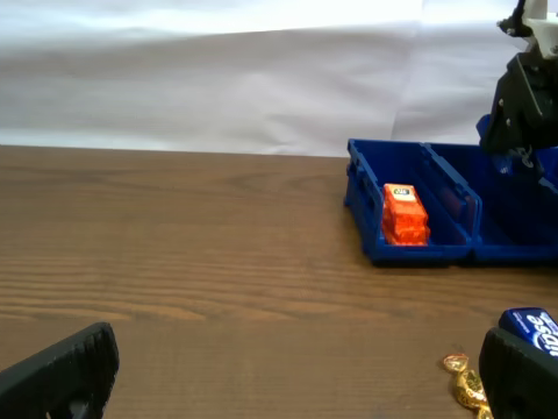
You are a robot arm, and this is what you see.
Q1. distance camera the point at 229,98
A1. 57.5 centimetres

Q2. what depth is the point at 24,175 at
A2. 52.4 centimetres

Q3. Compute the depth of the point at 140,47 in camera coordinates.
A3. 53.5 centimetres

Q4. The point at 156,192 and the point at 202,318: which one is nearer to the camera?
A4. the point at 202,318

